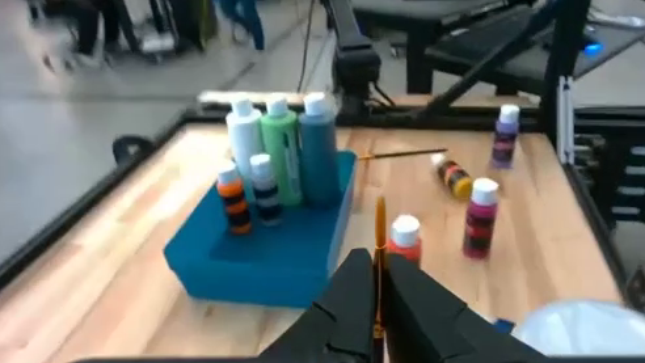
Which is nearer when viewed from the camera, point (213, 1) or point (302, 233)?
point (302, 233)

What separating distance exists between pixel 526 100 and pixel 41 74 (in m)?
4.726

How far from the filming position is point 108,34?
4235 mm

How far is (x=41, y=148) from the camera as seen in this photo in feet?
9.459

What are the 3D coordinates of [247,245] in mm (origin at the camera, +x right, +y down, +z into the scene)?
(-100, 85, 564)

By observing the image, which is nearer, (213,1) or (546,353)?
(546,353)

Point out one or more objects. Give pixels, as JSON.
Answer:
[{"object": "thin orange-handled brush", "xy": [378, 223]}]

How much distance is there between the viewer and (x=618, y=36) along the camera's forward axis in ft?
3.348

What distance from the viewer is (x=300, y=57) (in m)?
4.131

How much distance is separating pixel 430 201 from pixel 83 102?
12.109 feet

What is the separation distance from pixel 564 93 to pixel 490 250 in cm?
36.0

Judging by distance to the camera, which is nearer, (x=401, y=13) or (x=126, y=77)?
(x=401, y=13)

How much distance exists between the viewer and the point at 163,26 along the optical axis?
4.441m

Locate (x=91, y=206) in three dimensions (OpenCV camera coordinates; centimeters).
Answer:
(-36.1, 3.9, 67.0)

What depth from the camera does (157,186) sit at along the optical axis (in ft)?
2.338

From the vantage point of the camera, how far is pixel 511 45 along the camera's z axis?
701 millimetres

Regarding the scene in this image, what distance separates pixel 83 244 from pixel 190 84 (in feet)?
11.129

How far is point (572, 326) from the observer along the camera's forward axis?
22.0 cm
